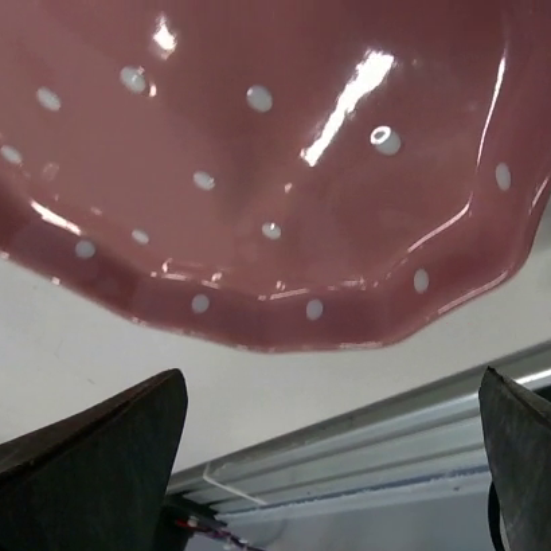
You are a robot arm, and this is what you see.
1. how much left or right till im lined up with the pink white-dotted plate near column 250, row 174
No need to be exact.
2 centimeters left
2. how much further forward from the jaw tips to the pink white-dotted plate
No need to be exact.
Approximately 4 centimeters
